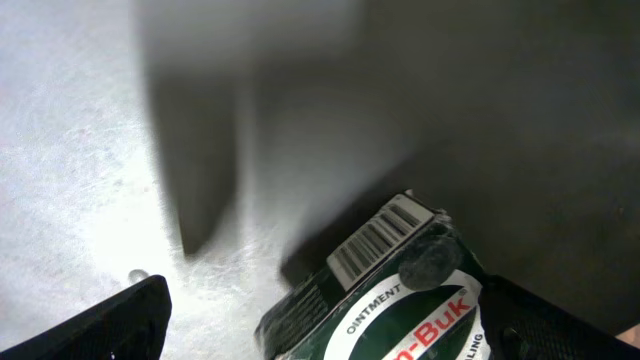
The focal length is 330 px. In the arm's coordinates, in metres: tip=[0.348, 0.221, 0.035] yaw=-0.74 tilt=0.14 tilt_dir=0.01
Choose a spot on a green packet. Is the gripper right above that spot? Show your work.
Green packet: at (385, 305)
Where the gripper would land: (319, 295)
Error right in the image: about 0.016 m
Error up in the image: about 0.005 m, ignoring height (the point only appears below the landing spot because of the viewpoint)
Image right, in the arm's axes = (cos(yaw), sin(yaw)) = (cos(-0.74), sin(-0.74)) = (0.738, -0.674)
Image up, in the arm's axes = (-sin(yaw), cos(yaw)) = (0.674, 0.738)
Move = error right * image right + error up * image up = 0.016 * (0.738, -0.674) + 0.005 * (0.674, 0.738) = (0.015, -0.007) m
Goal = tip + move = (0.348, 0.221) + (0.015, -0.007) = (0.363, 0.214) m
Distance to move = sqrt(0.015^2 + (-0.007)^2) = 0.017 m
Lined up (within 0.02 m)? 0.017 < 0.02, so yes
